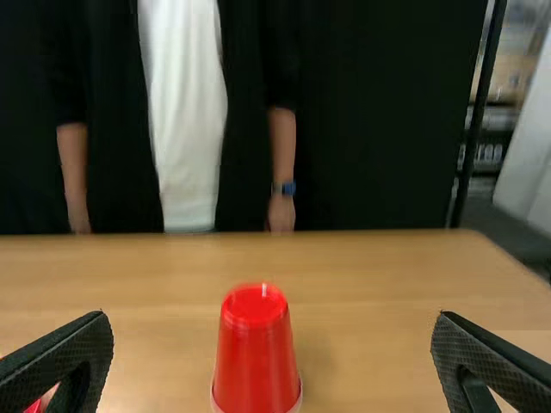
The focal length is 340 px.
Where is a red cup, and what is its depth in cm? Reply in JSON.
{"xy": [256, 380], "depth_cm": 30.5}
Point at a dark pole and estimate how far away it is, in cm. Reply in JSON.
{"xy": [498, 13], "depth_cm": 84.3}
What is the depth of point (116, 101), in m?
0.642
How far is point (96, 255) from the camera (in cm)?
61.3
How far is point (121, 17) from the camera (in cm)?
59.4
